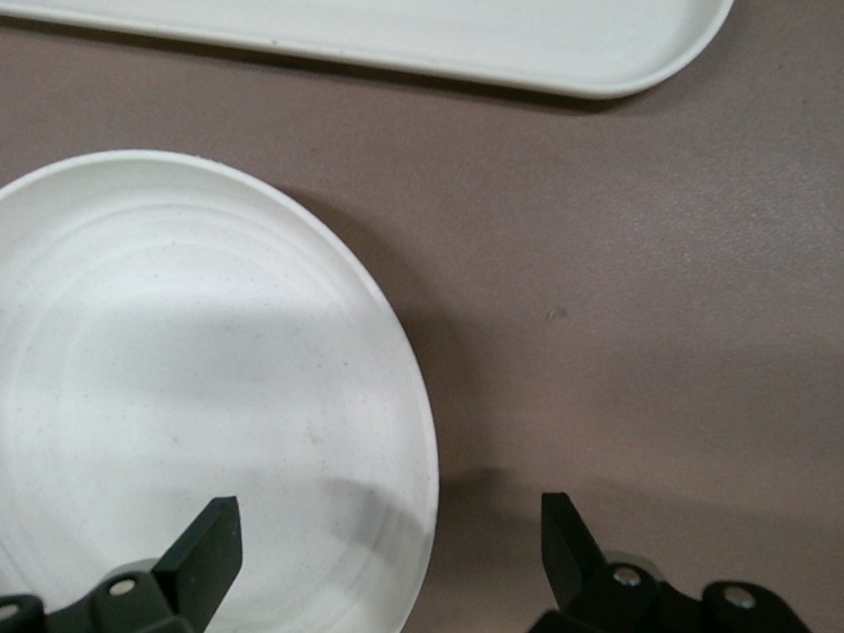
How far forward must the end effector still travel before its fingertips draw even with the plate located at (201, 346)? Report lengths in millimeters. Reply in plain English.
Around 23 millimeters forward.
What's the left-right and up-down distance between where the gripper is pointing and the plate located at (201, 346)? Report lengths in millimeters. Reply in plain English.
You'd go 68 millimeters left and 48 millimeters up.
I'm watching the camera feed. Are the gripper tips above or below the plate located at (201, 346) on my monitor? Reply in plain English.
In the image, the gripper tips are below the plate located at (201, 346).
